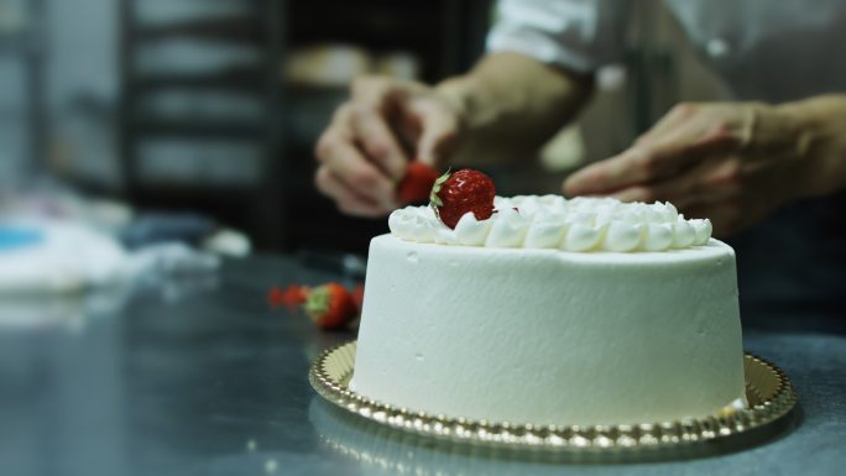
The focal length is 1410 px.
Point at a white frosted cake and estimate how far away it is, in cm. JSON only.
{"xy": [551, 314], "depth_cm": 69.2}
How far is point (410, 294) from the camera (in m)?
0.722
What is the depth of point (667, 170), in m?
1.034
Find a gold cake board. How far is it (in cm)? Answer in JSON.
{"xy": [569, 438], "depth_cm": 65.3}
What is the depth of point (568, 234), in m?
0.708
